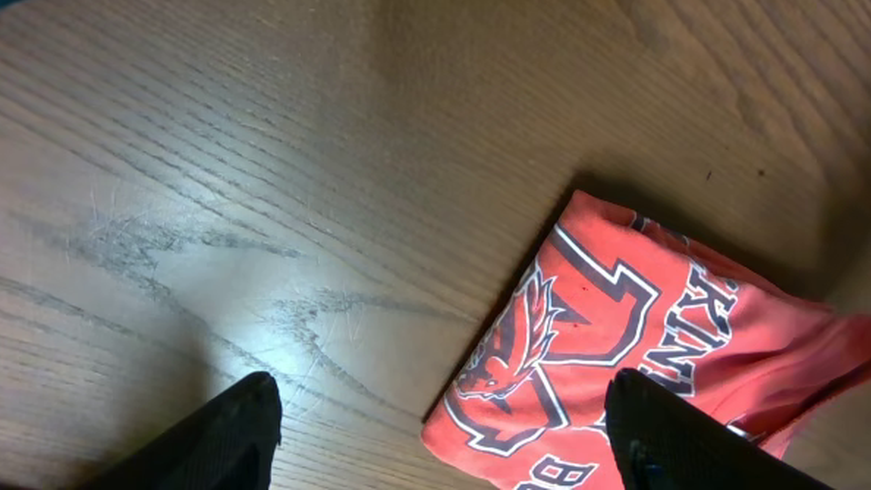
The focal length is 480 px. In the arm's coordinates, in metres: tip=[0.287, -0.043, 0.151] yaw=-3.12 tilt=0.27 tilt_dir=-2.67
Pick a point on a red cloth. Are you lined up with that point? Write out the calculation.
Red cloth: pixel (632, 300)
Going straight down, the gripper lands at: (367, 189)
Offset right in the image ~ 0.137 m
Offset up in the image ~ -0.060 m
Image right, in the arm's axes = (cos(yaw), sin(yaw)) = (cos(-3.12), sin(-3.12)) = (-1.000, -0.022)
Image up, in the arm's axes = (-sin(yaw), cos(yaw)) = (0.022, -1.000)
Move = offset right * image right + offset up * image up = 0.137 * (-1.000, -0.022) + (-0.060) * (0.022, -1.000) = (-0.138, 0.057) m
Target = tip + move = (0.287, -0.043) + (-0.138, 0.057) = (0.149, 0.014) m
Length of the move = sqrt((-0.138)**2 + 0.057**2) = 0.149 m
Lined up (within 0.02 m)? 0.149 >= 0.02, so no
